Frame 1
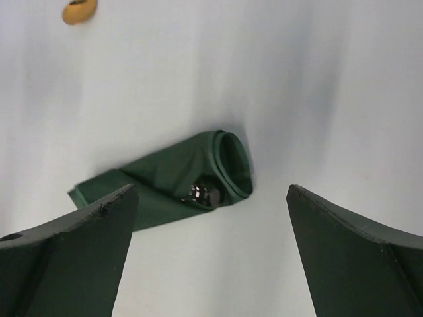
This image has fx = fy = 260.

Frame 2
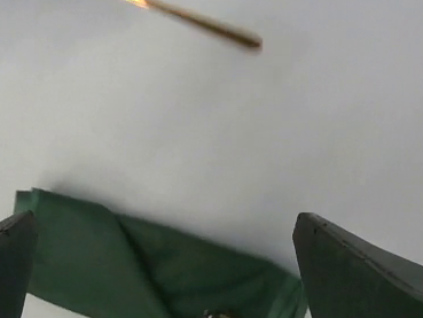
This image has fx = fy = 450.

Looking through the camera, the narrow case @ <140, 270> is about 372 millimeters away.
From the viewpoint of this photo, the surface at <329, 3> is 432 millimeters away.
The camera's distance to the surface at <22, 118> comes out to 424 millimeters.
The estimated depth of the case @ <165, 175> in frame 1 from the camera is 331 millimeters.
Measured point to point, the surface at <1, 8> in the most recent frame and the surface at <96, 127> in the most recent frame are 173 millimeters apart.
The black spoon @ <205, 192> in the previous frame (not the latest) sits 297 millimeters from the camera.
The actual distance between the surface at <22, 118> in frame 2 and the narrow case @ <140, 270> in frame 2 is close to 190 millimeters.
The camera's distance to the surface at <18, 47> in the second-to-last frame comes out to 444 millimeters.
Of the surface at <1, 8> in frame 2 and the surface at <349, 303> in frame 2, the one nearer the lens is the surface at <349, 303> in frame 2.
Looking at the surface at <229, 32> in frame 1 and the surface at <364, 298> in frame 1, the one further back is the surface at <229, 32> in frame 1.
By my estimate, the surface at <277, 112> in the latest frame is 413 millimeters from the camera.
